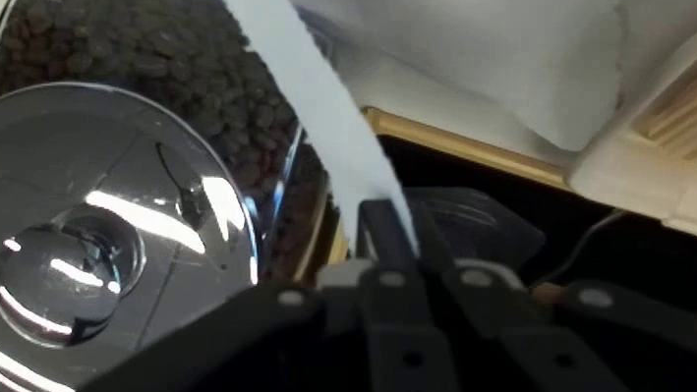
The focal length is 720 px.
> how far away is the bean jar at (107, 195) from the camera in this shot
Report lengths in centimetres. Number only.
24.3
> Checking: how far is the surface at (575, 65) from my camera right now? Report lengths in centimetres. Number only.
32.9
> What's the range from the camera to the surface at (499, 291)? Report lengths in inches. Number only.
5.1
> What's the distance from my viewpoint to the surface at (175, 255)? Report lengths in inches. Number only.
9.9
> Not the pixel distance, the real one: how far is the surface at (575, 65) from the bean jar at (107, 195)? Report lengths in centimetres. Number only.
20.9
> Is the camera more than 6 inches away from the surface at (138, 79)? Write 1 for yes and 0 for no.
1
